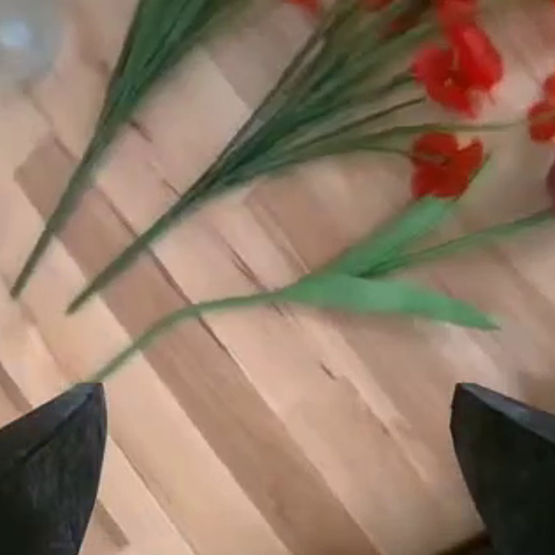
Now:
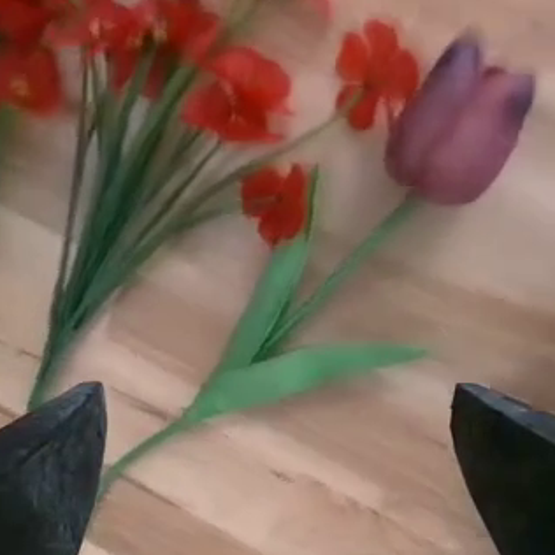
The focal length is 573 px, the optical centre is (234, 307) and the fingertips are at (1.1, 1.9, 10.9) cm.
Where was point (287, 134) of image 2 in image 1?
[478, 116]
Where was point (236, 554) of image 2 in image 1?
[256, 410]
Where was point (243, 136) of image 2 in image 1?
[446, 100]
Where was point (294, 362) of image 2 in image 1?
[385, 290]
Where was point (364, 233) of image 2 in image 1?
[494, 222]
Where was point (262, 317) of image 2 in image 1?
[380, 246]
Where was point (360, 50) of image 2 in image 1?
out of view
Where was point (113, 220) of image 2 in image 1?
[305, 117]
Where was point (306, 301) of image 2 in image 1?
[419, 252]
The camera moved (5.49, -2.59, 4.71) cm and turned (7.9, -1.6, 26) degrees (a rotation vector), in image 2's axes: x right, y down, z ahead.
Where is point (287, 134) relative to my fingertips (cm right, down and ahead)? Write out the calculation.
Match in image 1: (478, 116)
Lens distortion: small
Without the rotation = (478, 116) rotated by (-7.9, 1.6, -26) degrees = (397, 110)
Disparity in x = 397 - 287 = 110 px
Pixels from centre = 397 - 234 = 163 px
Depth = (focal length * move right - pixels from centre * move ahead) / disparity = (573 * 5.49 - 163 * 4.71) / 110 = (3145.77 - 767.73) / 110 = 2378.04 / 110 = 21.6 cm
Right of the camera = (x - centre x) * depth / focal length = (287 - 234) * 21.6 / 573 = 2.0 cm
Down from the camera = (y - centre y) * depth / focal length = (134 - 307) * 21.6 / 573 = -6.5 cm
From the fingertips = (right, down, depth) - fingertips = (2.0, -6.5, 21.6) - (1.1, 1.9, 10.9) = (0.9, -8.4, 10.7) cm
Between the fingers? no
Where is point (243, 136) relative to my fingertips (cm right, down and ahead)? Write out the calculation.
Match in image 1: (446, 100)
Lens distortion: small
Without the rotation = (446, 100) rotated by (-7.9, 1.6, -26) degrees = (362, 111)
Disparity in x = 362 - 243 = 119 px
Pixels from centre = 362 - 234 = 128 px
Depth = (focal length * move right - pixels from centre * move ahead) / disparity = (573 * 5.49 - 128 * 4.71) / 119 = (3145.77 - 602.88) / 119 = 2542.89 / 119 = 21.4 cm
Right of the camera = (x - centre x) * depth / focal length = (243 - 234) * 21.4 / 573 = 0.3 cm
Down from the camera = (y - centre y) * depth / focal length = (136 - 307) * 21.4 / 573 = -6.4 cm
From the fingertips = (right, down, depth) - fingertips = (0.3, -6.4, 21.4) - (1.1, 1.9, 10.9) = (-0.8, -8.3, 10.5) cm
Between the fingers? no
